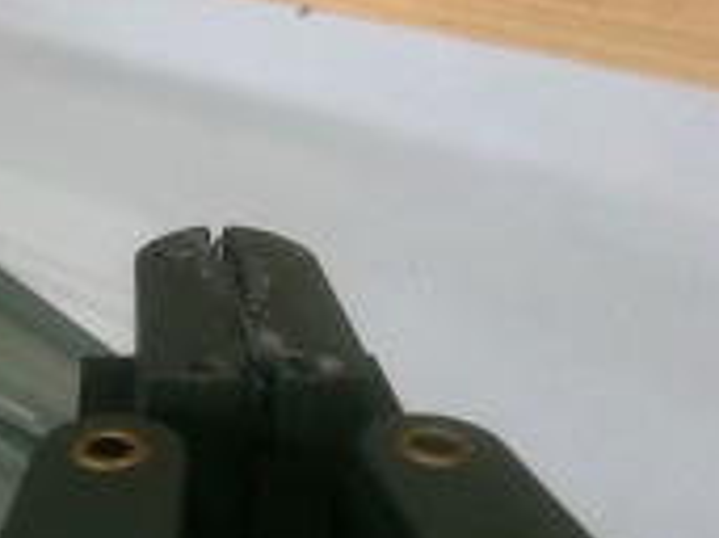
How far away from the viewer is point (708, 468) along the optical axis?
20.0 centimetres

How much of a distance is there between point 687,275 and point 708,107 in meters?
0.047

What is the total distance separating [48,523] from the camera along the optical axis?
6.4 cm

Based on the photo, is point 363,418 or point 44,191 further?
point 44,191

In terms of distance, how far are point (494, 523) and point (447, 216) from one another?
6.85 inches

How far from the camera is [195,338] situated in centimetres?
9.2

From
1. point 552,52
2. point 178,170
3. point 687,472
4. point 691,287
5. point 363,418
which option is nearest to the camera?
point 363,418

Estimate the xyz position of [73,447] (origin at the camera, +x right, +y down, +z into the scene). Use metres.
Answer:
(-0.024, 0.015, 0.074)

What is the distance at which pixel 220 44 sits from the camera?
28.6 centimetres

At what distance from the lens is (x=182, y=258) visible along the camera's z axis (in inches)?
4.70

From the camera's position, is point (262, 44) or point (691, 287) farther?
point (262, 44)

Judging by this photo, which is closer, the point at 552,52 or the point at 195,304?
the point at 195,304

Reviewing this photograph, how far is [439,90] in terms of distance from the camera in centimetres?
26.2

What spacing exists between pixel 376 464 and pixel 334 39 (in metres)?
0.219

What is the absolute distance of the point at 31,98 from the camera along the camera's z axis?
0.290 m

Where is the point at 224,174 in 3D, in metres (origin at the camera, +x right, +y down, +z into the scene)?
(-0.038, -0.027, 0.260)

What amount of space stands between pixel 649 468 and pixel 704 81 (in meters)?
0.122

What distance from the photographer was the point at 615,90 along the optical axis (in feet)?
0.828

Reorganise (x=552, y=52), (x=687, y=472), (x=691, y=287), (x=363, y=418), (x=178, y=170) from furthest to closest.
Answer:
1. (x=552, y=52)
2. (x=178, y=170)
3. (x=691, y=287)
4. (x=687, y=472)
5. (x=363, y=418)

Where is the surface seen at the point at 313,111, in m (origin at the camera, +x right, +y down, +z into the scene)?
(-0.014, -0.044, 0.266)

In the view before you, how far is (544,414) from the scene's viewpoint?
21.1cm

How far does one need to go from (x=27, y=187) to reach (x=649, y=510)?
0.190 metres

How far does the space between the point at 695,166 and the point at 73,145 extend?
169 mm
